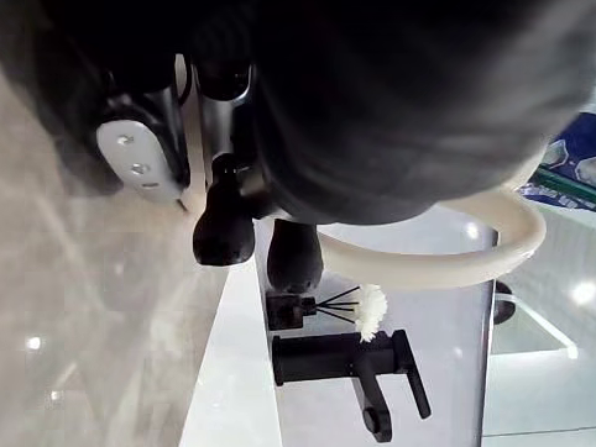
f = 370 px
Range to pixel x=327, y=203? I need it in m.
0.072 m
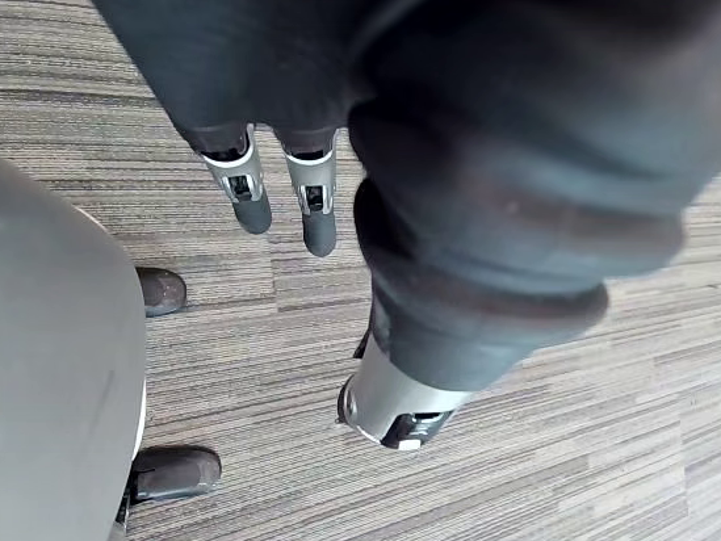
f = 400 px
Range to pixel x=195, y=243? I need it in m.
0.533 m
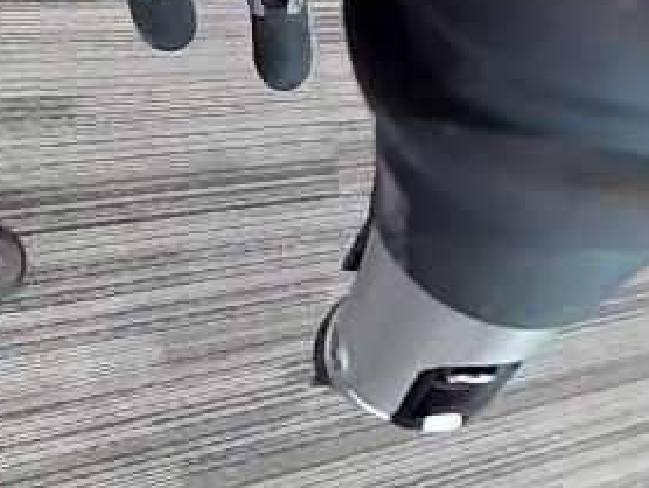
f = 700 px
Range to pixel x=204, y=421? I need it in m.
0.590 m
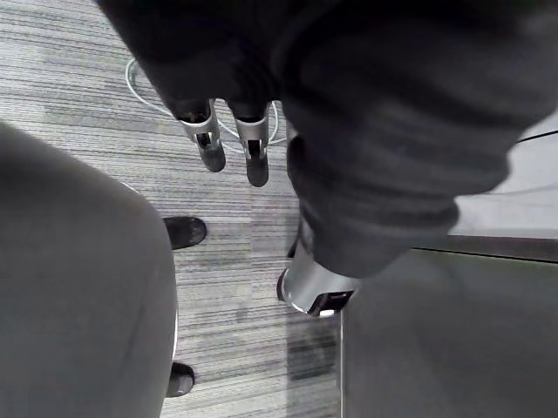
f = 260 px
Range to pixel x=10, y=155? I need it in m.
0.089 m
